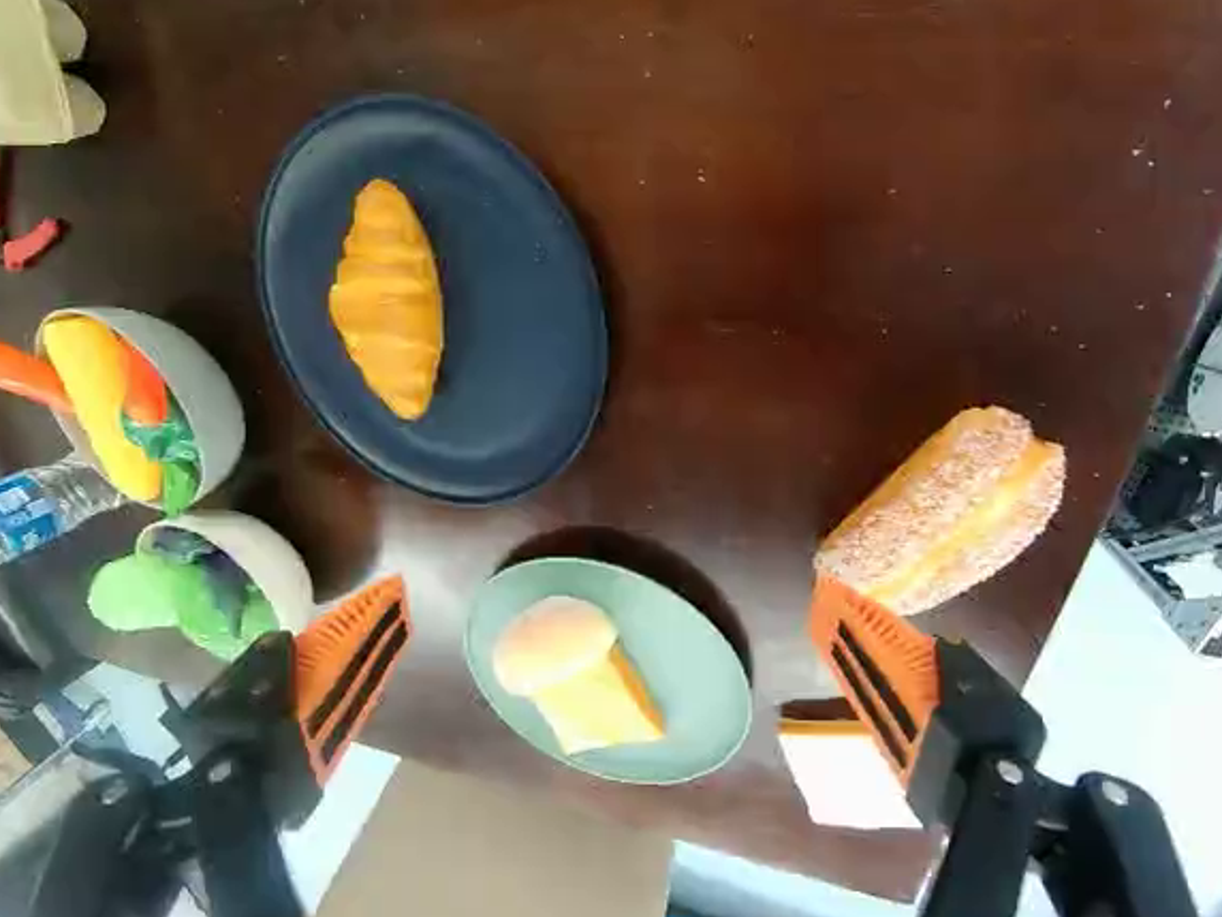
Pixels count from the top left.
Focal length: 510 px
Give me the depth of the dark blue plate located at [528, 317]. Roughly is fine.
about 0.32 m

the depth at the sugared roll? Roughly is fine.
about 0.25 m

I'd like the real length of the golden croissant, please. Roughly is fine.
about 0.13 m

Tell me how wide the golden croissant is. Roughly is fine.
about 0.07 m

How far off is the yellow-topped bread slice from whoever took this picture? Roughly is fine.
about 0.42 m

